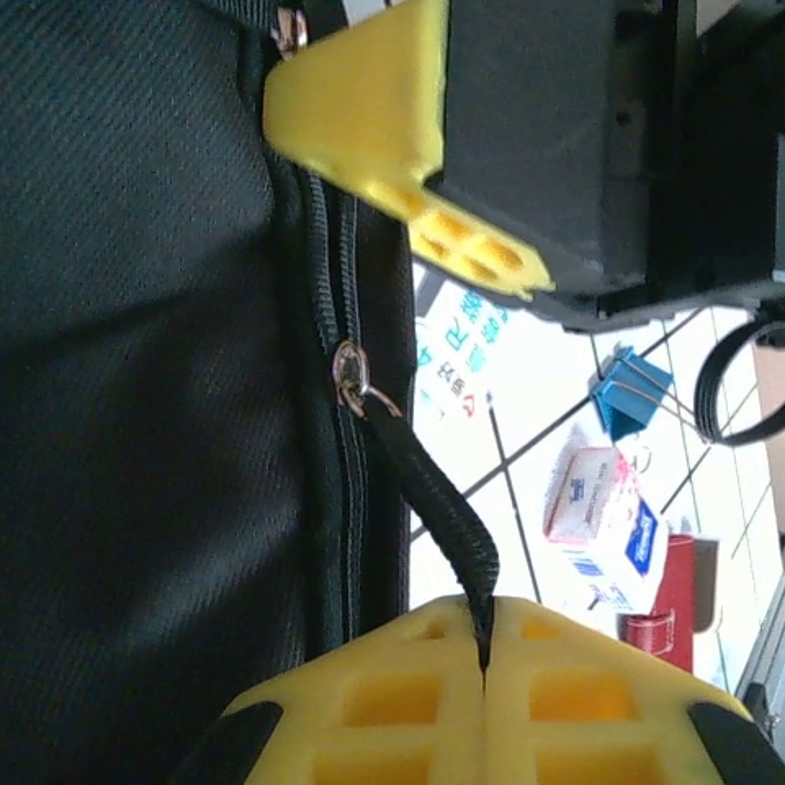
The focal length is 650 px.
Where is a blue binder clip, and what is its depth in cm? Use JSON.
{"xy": [630, 391], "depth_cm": 34.8}
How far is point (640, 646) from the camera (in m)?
0.353
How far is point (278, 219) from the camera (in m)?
0.134
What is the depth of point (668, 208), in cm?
13.1
